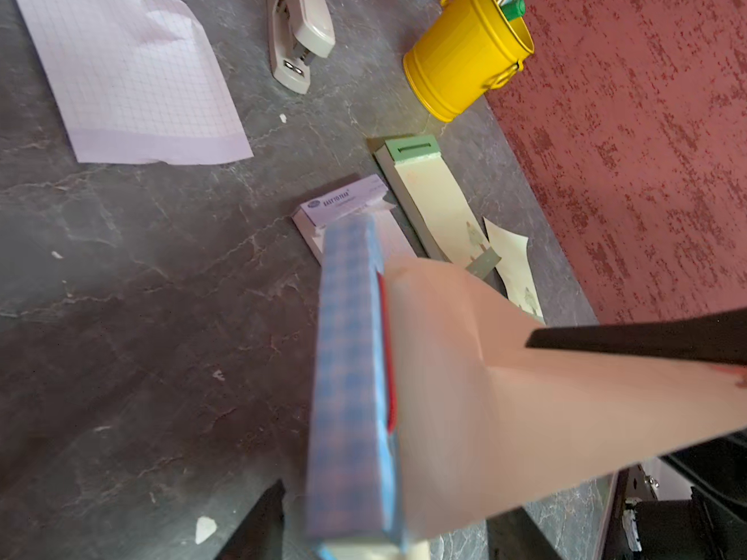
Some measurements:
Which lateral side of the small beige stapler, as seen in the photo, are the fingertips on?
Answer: Right.
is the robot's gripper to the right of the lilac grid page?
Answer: Yes.
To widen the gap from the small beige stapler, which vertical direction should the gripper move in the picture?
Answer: Down.
